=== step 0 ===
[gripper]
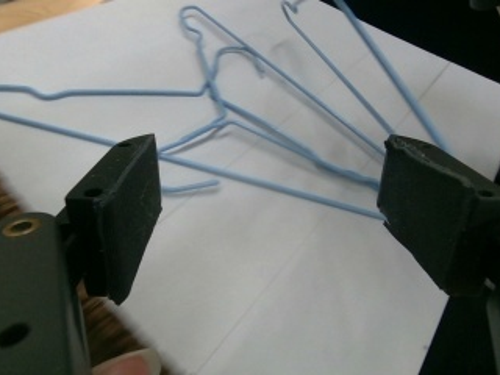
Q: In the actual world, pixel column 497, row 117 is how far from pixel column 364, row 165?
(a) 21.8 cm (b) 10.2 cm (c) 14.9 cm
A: a
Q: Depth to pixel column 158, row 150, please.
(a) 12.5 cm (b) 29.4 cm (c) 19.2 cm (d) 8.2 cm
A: b
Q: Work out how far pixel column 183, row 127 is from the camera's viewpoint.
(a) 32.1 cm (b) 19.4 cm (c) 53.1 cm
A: a
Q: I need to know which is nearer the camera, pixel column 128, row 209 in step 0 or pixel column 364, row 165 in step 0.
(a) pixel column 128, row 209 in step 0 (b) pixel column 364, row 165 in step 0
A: a
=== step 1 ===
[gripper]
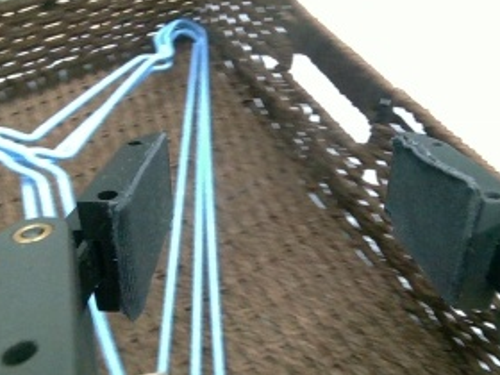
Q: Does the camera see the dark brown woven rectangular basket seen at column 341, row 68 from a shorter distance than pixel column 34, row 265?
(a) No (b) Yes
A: a
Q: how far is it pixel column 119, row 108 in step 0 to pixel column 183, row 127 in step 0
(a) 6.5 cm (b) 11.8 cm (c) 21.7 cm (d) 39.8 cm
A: a
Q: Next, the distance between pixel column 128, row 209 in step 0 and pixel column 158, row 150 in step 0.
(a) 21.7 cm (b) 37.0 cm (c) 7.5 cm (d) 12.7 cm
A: a
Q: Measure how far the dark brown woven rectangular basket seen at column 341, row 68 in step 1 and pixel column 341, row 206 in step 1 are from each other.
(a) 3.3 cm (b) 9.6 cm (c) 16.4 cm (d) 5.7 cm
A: b
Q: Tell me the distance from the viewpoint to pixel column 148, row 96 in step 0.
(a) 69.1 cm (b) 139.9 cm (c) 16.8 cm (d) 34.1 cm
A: d
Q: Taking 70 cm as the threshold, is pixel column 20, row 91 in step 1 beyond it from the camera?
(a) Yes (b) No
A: b
